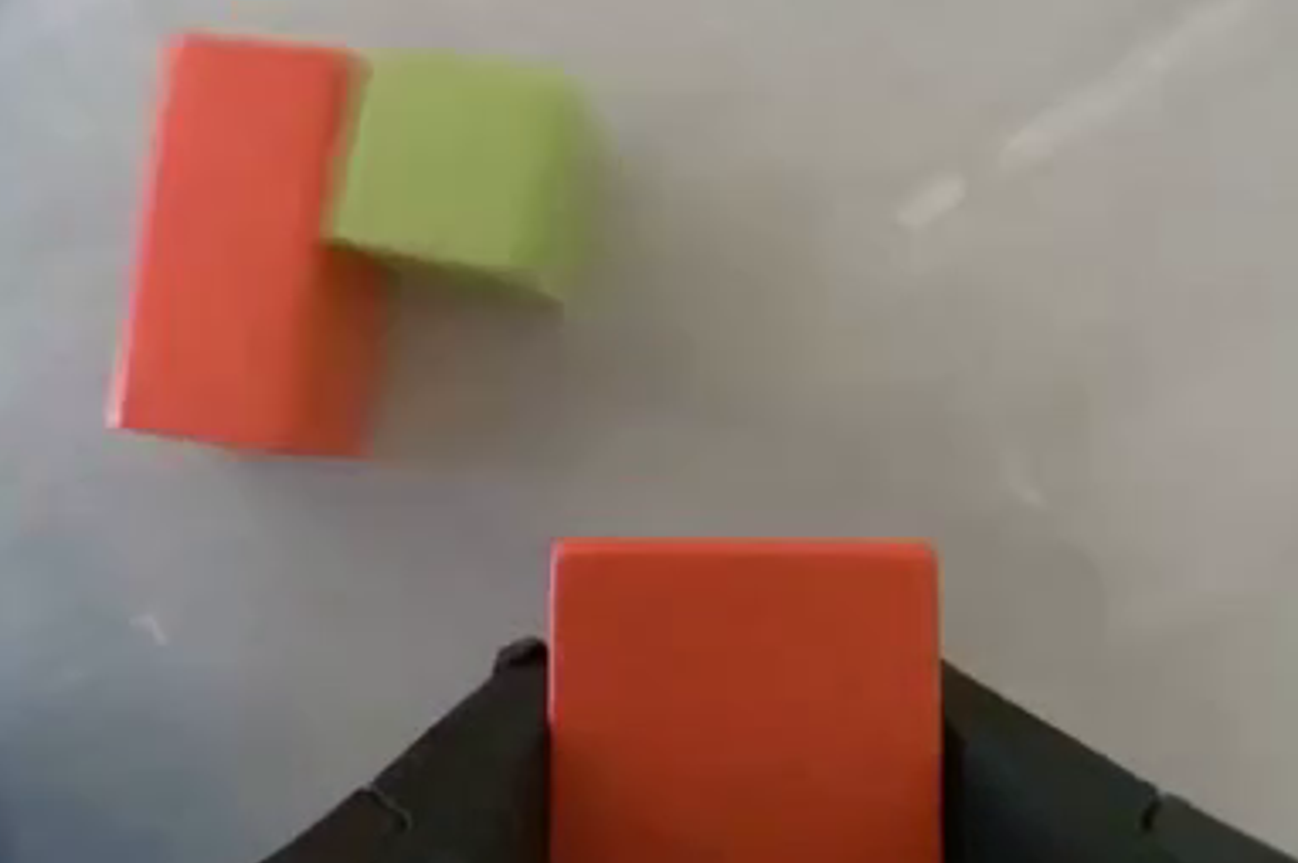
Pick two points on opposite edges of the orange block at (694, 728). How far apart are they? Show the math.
True span ~ 3.0 cm
Opposite edges: (552, 728), (939, 728)
Span in pixels = 939 - 552 = 387 px
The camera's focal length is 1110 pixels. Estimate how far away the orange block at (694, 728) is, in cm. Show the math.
Distance from the camera = focal length * true span / span in pixels = 1110 * 3.0 / 387 = 8.6 cm
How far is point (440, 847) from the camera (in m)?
0.067
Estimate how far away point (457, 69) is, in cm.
16.0
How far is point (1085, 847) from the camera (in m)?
0.067
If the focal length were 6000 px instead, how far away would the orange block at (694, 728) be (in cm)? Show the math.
Distance from the camera = focal length * true span / span in pixels = 6000 * 3.0 / 387 = 46.5 cm
